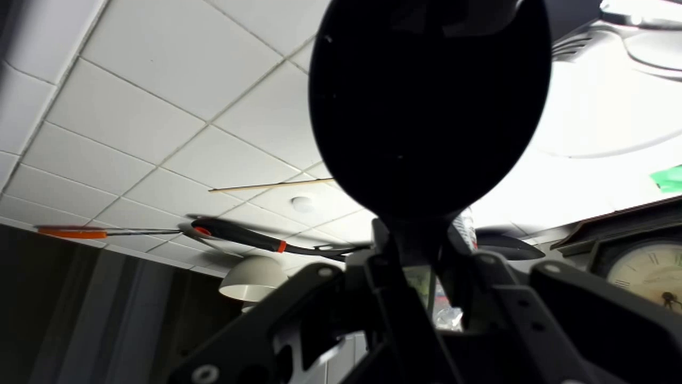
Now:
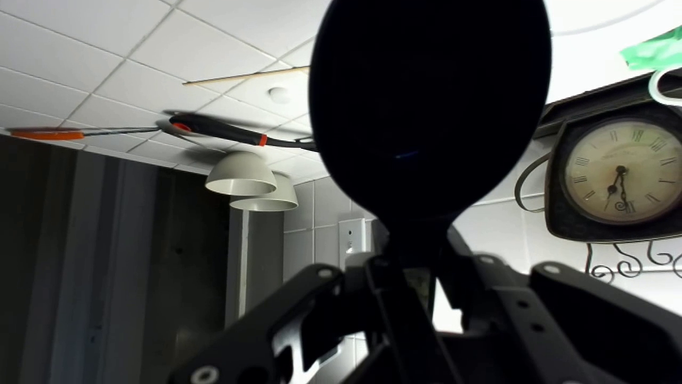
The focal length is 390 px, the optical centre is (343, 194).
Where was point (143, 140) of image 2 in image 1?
[163, 241]
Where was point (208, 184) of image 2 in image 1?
[221, 289]
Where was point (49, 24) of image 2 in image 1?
[92, 135]
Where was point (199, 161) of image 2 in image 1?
[216, 264]
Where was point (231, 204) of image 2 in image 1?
[243, 309]
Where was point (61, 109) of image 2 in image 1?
[89, 209]
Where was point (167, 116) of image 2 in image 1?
[190, 220]
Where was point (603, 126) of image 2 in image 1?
[641, 248]
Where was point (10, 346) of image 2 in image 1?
out of view
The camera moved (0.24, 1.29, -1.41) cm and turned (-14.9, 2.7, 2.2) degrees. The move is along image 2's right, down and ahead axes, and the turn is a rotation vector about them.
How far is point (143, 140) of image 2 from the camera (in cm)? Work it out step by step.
In image 1: (163, 241)
Lens distortion: small
With the camera's turn undone = (163, 241) rotated by (14.9, -2.7, -2.2) degrees = (140, 146)
Parallax in y = 146 - 140 = 6 px, too small to triangulate
Depth ~ 65.0 cm
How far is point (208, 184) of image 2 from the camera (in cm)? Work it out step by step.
In image 1: (221, 289)
Lens distortion: small
With the camera's turn undone = (221, 289) rotated by (14.9, -2.7, -2.2) degrees = (206, 191)
Parallax in y = 191 - 184 = 7 px, too small to triangulate
Depth ~ 69.1 cm
